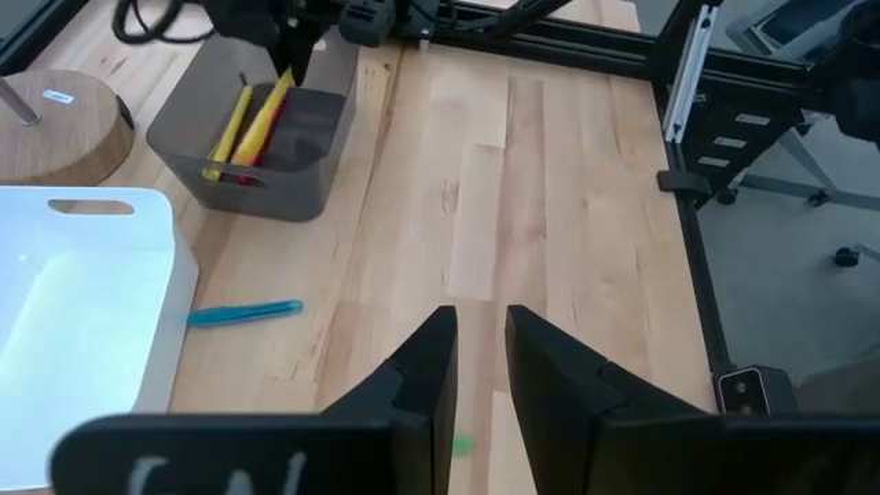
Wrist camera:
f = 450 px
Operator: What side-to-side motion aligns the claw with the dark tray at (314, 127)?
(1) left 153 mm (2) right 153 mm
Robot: 1
